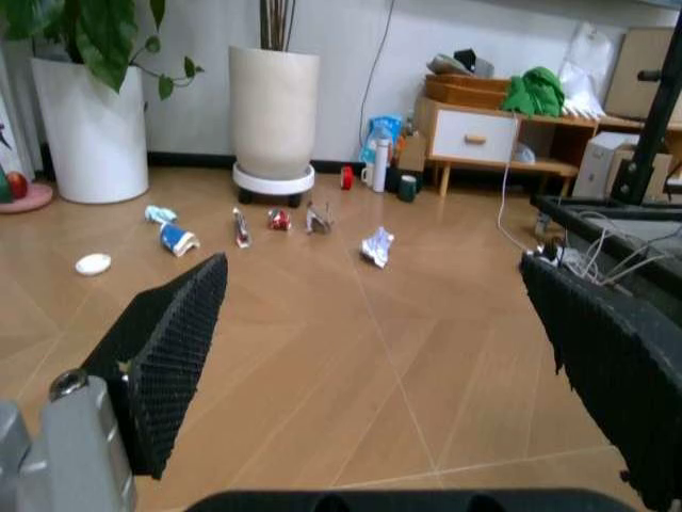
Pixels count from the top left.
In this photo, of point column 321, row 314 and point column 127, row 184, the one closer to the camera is point column 321, row 314.
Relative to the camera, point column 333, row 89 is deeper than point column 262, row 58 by 0.62 m.
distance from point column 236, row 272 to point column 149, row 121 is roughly 1.14 m
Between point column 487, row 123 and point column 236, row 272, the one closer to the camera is point column 236, row 272.
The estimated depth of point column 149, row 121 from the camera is 1.82 m.
